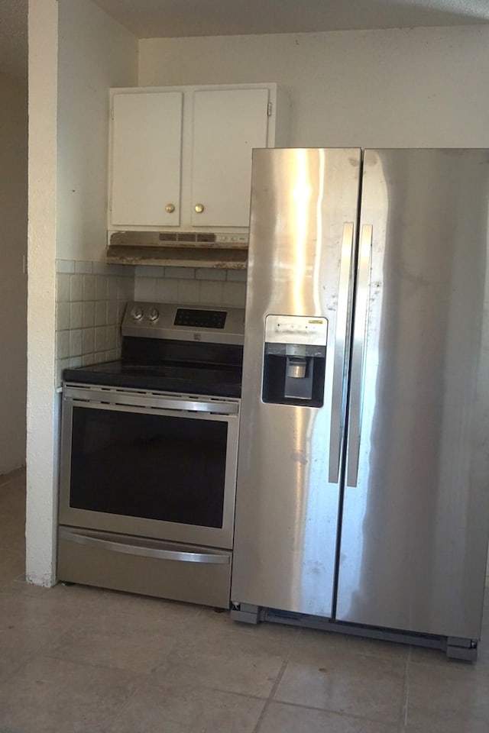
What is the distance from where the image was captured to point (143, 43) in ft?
10.9

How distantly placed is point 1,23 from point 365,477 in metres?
2.60

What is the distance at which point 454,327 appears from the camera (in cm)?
235

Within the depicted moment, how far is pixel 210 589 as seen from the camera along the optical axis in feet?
8.91

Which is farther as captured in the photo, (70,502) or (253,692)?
(70,502)

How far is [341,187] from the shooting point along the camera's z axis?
2377 mm

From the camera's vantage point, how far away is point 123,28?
10.4 feet

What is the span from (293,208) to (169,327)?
1.04m

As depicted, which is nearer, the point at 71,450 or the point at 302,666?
the point at 302,666

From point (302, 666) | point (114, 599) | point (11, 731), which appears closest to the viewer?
point (11, 731)

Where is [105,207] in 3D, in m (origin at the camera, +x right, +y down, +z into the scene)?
(-0.63, -0.73, 3.13)

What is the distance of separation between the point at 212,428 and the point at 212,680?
0.88 m

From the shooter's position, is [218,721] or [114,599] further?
[114,599]

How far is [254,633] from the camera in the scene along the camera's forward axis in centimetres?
260

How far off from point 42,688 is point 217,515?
0.85 m

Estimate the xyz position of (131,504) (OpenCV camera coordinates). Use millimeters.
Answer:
(-461, 560, 2791)

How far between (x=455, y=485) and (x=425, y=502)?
4.7 inches

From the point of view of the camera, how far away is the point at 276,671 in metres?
2.35

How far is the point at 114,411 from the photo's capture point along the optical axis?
2.78 metres

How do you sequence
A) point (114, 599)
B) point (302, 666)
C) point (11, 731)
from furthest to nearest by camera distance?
point (114, 599) > point (302, 666) > point (11, 731)

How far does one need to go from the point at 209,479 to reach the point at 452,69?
205cm

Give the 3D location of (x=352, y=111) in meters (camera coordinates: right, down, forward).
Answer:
(0.49, -1.15, 3.11)

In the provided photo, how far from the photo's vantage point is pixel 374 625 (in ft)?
8.31
